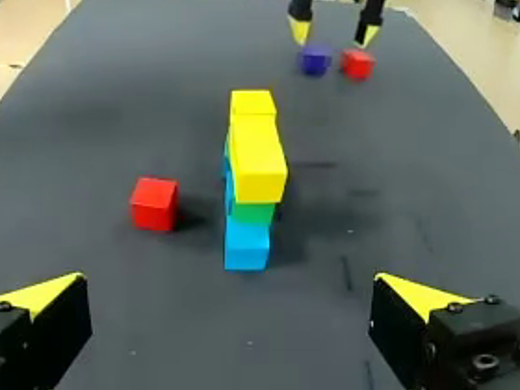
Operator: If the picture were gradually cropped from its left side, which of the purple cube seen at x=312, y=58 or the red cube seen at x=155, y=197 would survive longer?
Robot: The purple cube
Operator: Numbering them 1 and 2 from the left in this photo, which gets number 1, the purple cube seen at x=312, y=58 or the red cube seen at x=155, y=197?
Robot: The red cube
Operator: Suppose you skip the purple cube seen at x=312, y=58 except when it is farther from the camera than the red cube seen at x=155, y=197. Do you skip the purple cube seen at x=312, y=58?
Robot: No
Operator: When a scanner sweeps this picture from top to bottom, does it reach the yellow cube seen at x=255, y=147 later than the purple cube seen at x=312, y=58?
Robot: Yes
